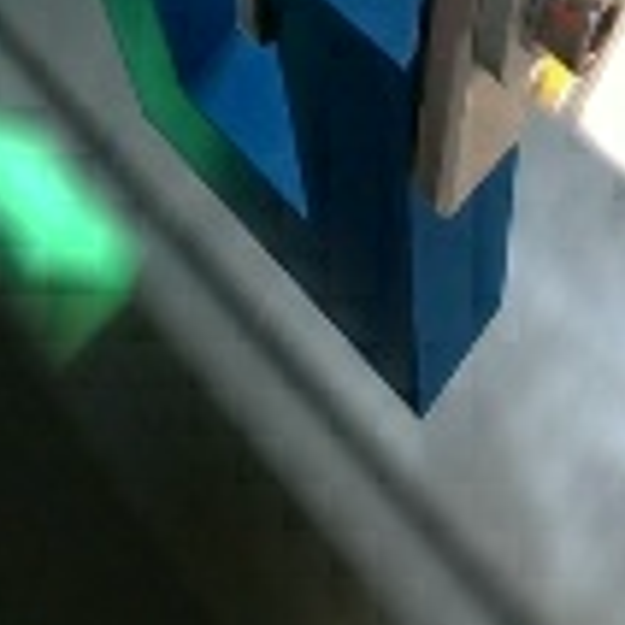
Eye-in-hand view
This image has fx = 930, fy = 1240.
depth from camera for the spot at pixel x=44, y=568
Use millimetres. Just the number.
180
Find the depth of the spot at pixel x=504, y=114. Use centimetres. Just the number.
12.6
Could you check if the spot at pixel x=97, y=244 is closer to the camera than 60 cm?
yes
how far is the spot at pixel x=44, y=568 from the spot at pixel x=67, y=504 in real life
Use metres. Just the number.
0.011
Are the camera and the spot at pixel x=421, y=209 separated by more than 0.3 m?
no
